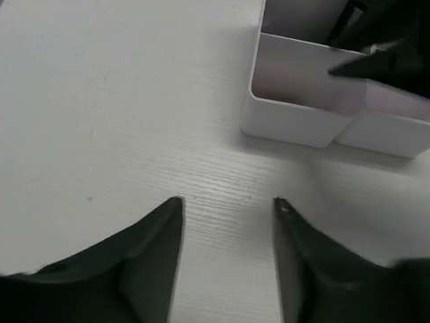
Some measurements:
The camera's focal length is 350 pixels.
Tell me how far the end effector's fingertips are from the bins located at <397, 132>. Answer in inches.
My estimate: 8.8 inches.

